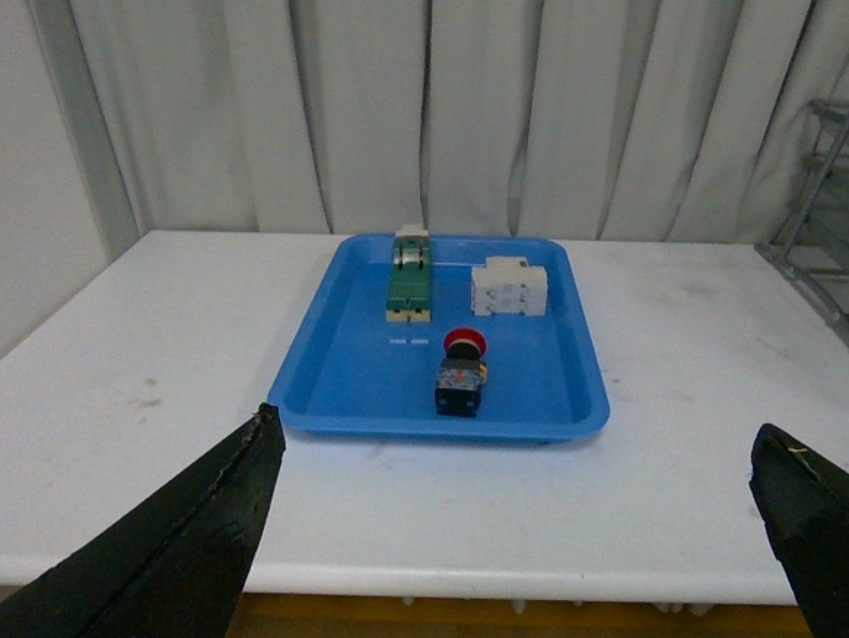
**Question:** remaining fingertip advance to the blue tray at (x=356, y=375) in centimetres?
**Answer:** 34.3

**Question:** Could you work out how far sideways the hand needs to shift to line up with the blue tray at (x=356, y=375) in centimetres? Count left as positive.
**Answer:** 9.7

